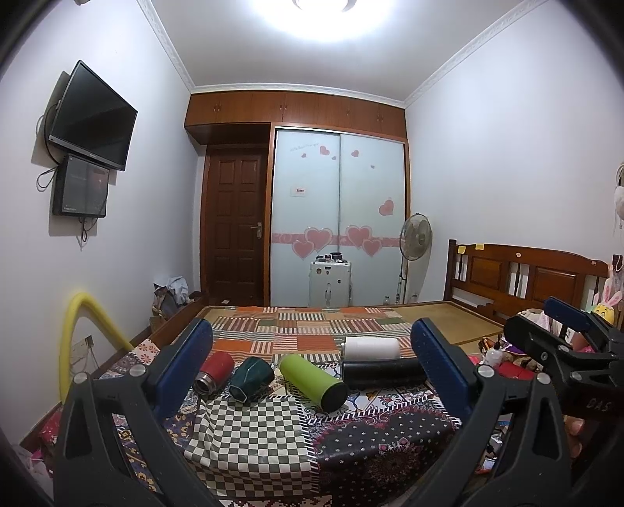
Of the pair the cloth-covered table near column 254, row 437 and the bed near column 312, row 324, the one farther out is the bed.
The spot at column 465, row 190 sits 1.55 m from the camera.
From the viewpoint of this photo, the spot at column 390, row 97 is 2.26 m away.
Checking the spot at column 178, row 267 against the spot at column 271, row 343, the one with less depth is the spot at column 271, row 343.
Taking depth into account, the cloth-covered table near column 254, row 437 and the spot at column 196, row 141 are 3.10 m apart.
